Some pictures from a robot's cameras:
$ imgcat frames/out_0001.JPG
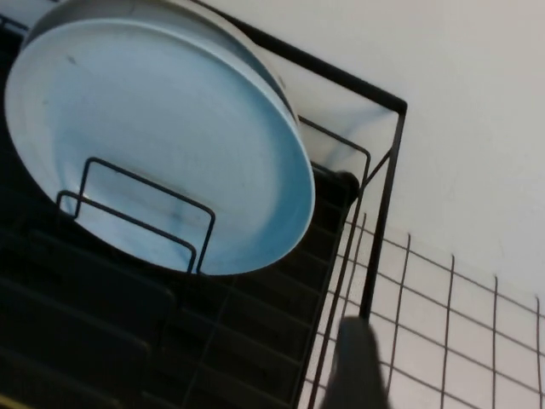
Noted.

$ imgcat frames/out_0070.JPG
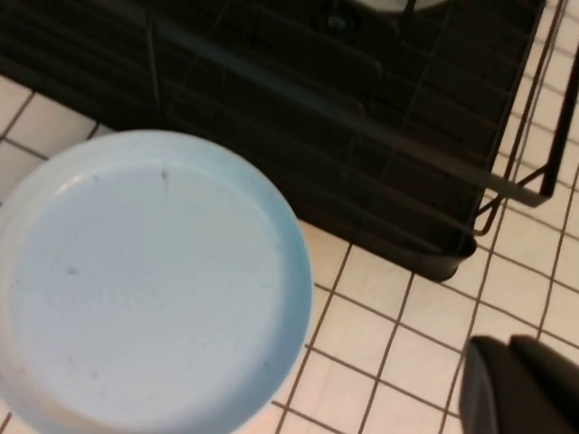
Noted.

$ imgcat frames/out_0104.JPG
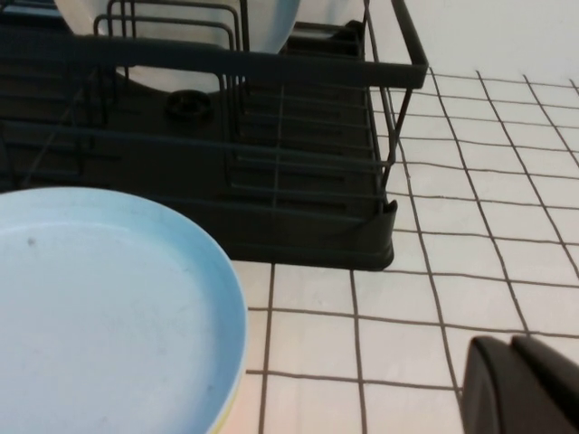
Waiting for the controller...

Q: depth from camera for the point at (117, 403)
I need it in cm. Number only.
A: 25.1
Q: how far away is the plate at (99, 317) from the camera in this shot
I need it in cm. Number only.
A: 28.4
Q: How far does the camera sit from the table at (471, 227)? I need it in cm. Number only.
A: 40.0
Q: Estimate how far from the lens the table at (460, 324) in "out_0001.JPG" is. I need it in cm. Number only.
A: 50.7
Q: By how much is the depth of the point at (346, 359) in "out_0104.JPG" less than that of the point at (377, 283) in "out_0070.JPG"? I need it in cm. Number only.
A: 9.8
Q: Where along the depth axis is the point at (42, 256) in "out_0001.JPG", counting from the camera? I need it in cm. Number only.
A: 37.5
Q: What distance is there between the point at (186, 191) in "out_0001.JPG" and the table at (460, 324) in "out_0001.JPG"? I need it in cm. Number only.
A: 31.0
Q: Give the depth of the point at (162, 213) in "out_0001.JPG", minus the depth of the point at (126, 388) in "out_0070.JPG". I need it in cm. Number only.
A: 5.1
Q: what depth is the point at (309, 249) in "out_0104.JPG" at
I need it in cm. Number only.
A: 34.6
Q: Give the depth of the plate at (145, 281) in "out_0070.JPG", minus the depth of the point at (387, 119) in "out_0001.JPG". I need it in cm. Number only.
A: -9.5
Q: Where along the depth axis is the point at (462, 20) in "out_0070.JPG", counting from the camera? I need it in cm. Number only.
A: 47.4
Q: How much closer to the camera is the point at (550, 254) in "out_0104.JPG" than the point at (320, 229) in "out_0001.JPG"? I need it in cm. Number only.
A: 9.4
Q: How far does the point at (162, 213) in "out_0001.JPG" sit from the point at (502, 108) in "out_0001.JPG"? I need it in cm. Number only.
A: 27.7
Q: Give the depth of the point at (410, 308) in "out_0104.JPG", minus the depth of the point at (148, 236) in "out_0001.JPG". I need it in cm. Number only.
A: -6.2
